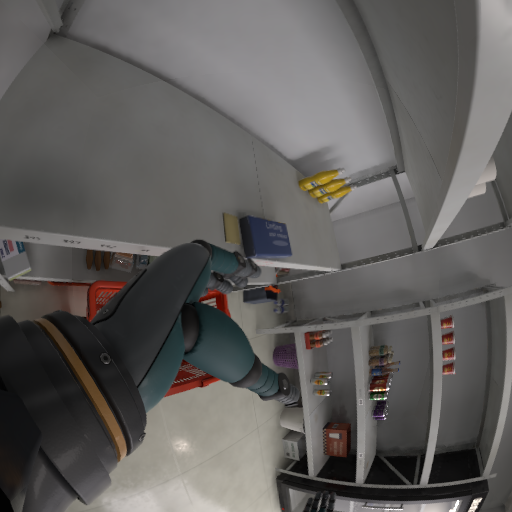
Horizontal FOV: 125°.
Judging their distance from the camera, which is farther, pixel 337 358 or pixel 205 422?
pixel 337 358

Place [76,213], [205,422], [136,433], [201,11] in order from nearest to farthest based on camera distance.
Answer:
[136,433]
[76,213]
[201,11]
[205,422]

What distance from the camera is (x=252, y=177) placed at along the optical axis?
73.0cm

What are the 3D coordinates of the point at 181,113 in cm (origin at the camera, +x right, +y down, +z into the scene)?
(-19.9, -38.0, 52.3)

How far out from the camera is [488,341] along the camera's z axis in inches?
42.86

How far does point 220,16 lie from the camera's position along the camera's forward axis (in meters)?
0.35

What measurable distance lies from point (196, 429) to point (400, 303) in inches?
71.30

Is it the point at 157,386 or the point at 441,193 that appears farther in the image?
the point at 441,193

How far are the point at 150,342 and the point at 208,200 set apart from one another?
0.51 metres

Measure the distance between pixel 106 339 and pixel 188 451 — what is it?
161.9 cm

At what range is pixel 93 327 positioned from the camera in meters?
0.06

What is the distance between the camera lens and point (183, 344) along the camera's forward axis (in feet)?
0.28

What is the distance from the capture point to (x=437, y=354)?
1.05m

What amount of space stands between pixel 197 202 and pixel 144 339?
47.6 centimetres

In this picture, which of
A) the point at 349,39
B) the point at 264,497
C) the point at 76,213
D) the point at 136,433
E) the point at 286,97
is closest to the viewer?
the point at 136,433

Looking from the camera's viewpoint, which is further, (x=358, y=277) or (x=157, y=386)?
(x=358, y=277)

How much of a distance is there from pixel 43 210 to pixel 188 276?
0.32 meters

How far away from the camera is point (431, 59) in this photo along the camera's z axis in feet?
0.56

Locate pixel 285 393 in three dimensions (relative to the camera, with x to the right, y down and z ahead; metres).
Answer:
(0.019, 0.087, 0.130)

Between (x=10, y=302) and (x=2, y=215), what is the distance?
864mm

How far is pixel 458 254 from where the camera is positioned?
1.40 metres

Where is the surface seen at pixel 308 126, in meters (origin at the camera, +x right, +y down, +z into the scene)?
(0.213, -0.526, 0.837)

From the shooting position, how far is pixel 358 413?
4.231ft
